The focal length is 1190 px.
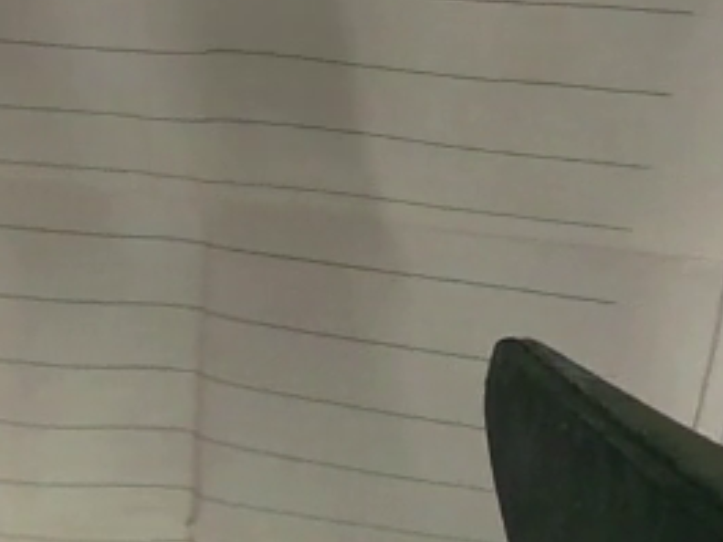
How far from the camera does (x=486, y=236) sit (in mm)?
184

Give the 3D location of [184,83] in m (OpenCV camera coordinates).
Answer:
(-0.027, -0.028, 0.176)

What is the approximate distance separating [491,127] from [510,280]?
0.082ft

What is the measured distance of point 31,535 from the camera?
0.710 feet

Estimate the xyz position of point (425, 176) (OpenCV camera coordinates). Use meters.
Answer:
(0.009, -0.014, 0.180)

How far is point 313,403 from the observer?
0.654 ft

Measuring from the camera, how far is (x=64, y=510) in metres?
0.21

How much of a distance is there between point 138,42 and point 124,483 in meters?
0.08

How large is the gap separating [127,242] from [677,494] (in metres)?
0.11

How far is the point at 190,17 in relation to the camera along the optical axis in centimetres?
17.1

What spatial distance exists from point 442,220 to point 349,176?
0.01 meters

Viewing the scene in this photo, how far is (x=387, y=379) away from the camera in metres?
0.20

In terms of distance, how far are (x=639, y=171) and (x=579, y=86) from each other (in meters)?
0.02

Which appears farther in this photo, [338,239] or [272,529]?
[272,529]

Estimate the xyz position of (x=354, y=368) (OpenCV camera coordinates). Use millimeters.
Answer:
(-2, 16, 196)

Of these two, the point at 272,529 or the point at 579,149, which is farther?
the point at 272,529

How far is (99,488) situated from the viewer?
0.21 metres

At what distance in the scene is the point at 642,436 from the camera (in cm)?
11.5

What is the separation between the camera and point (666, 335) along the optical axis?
7.46 inches

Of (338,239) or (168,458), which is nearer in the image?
(338,239)
